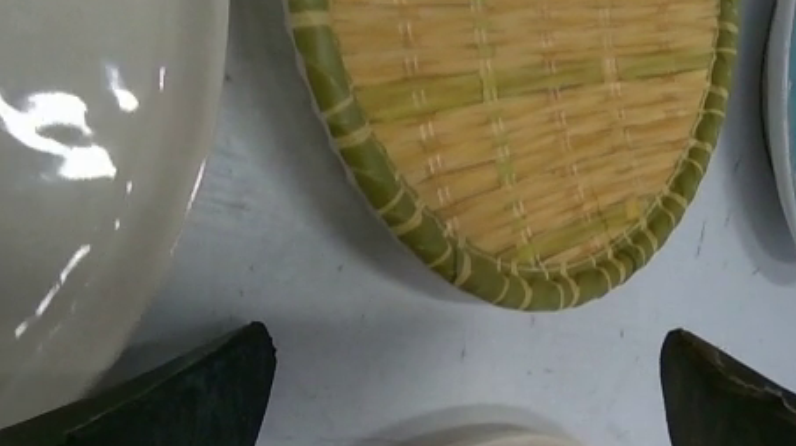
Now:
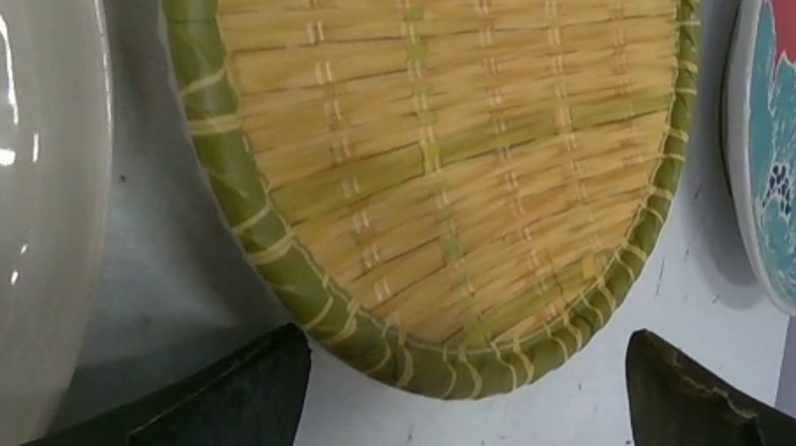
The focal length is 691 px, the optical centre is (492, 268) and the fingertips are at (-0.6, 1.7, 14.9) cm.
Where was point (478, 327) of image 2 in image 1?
[529, 248]
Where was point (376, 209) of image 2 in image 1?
[441, 124]
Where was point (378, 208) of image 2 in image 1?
[443, 123]
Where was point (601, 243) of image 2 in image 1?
[644, 187]
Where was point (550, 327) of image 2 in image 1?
[595, 258]
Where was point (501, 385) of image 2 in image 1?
[549, 302]
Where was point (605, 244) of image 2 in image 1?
[647, 189]
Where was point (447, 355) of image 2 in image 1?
[500, 266]
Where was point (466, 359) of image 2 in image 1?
[518, 273]
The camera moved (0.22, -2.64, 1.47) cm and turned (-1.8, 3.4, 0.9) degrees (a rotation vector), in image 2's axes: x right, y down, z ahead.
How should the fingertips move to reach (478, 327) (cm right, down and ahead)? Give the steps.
Same point in image 1: (529, 248)
Lens distortion: small
With the camera's turn undone = (529, 248) rotated by (1.8, -3.4, -0.9) degrees = (487, 226)
Disparity in y = 226 - 327 = -101 px
Pixels from centre = 226 - 268 = -42 px
Depth = (focal length * move down - pixels from centre * move ahead) / disparity = (691 * (-2.64) - (-42) * 1.47) / (-101) = (-1824.24 - (-61.74)) / (-101) = -1762.5 / (-101) = 17.5 cm
Right of the camera = (x - centre x) * depth / focal length = (478 - 492) * 17.5 / 691 = -0.4 cm
Down from the camera = (y - centre y) * depth / focal length = (327 - 268) * 17.5 / 691 = 1.5 cm
Offset = (right, down, depth) - fingertips = (-0.4, 1.5, 17.5) - (-0.6, 1.7, 14.9) = (0.2, -0.2, 2.6) cm
Is that point where the fingertips would close? no
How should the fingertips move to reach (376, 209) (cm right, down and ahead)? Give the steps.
Same point in image 1: (441, 124)
Lens distortion: small
With the camera's turn undone = (441, 124) rotated by (1.8, -3.4, -0.9) degrees = (397, 101)
Disparity in y = 101 - 209 = -108 px
Pixels from centre = 101 - 268 = -167 px
Depth = (focal length * move down - pixels from centre * move ahead) / disparity = (691 * (-2.64) - (-167) * 1.47) / (-108) = (-1824.24 - (-245.49)) / (-108) = -1578.75 / (-108) = 14.6 cm
Right of the camera = (x - centre x) * depth / focal length = (376 - 492) * 14.6 / 691 = -2.5 cm
Down from the camera = (y - centre y) * depth / focal length = (209 - 268) * 14.6 / 691 = -1.2 cm
Offset = (right, down, depth) - fingertips = (-2.5, -1.2, 14.6) - (-0.6, 1.7, 14.9) = (-1.9, -2.9, -0.3) cm
Is that point where the fingertips would close? no
